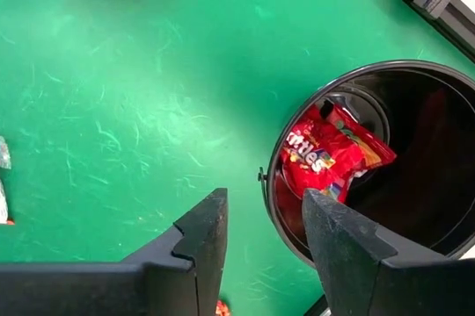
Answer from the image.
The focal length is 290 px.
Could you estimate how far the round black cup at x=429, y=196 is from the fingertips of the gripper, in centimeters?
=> Distance is 18.2 cm.
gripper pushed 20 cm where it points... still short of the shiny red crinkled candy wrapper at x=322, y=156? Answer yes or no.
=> No.
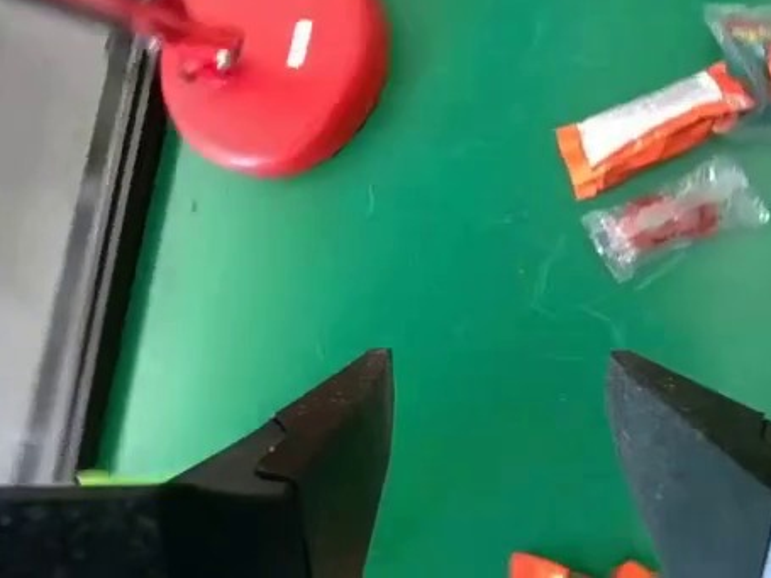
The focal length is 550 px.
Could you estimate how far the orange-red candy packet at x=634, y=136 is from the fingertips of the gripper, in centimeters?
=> Distance is 19.6 cm.
